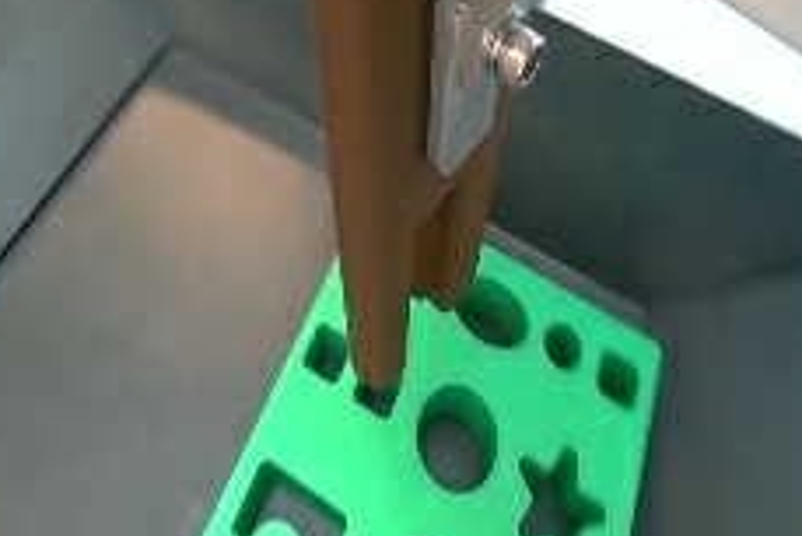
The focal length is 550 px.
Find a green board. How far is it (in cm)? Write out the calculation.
Pixel: (488, 495)
Opposite edges: (259, 423), (635, 490)
Apparent size = √((635 - 259)² + (490 - 423)²) = 382 px
Actual size ≈ 24.1 cm
Distance = focal length × actual size / apparent size = 550 × 24.1 / 382 = 34.7 cm
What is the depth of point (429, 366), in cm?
37.2
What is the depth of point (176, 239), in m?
0.462
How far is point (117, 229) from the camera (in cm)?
46.5
